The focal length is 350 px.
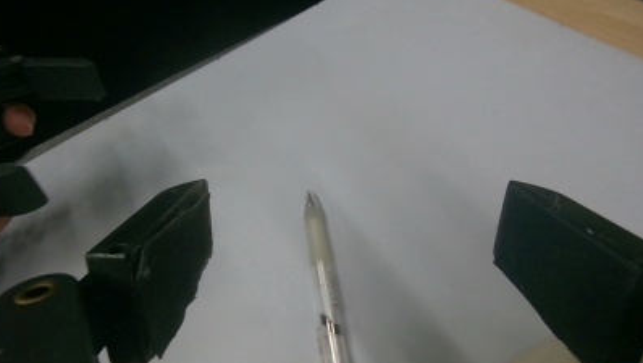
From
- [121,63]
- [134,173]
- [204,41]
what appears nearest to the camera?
[134,173]

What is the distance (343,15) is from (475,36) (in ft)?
0.44

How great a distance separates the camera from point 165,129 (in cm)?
32.1

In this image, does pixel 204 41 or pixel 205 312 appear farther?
pixel 204 41

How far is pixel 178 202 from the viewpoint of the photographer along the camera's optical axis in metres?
0.08

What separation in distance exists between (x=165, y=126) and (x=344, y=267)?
0.22 metres

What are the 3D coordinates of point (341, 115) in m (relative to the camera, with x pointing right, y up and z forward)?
(0.017, 0.054, 0.289)

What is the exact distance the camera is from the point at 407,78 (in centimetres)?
29.9

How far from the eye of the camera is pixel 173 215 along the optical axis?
0.07 m

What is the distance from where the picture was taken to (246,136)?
0.30 metres

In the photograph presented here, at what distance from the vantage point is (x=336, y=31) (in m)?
0.35

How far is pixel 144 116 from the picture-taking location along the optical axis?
33.6cm

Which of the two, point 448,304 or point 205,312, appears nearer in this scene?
point 448,304

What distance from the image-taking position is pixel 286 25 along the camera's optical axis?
37.6 centimetres

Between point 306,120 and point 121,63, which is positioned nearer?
point 306,120

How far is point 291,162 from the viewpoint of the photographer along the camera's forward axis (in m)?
0.27

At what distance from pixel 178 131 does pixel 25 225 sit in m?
0.15

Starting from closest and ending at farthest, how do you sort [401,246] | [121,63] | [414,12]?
[401,246]
[414,12]
[121,63]

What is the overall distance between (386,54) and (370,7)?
8.0 centimetres

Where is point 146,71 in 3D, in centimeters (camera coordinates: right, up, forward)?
(-23.7, 14.8, 46.8)

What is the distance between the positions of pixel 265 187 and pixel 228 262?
60 mm

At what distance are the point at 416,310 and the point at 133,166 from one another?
0.26 meters

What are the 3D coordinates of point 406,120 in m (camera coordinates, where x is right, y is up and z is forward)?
(0.066, 0.048, 0.273)
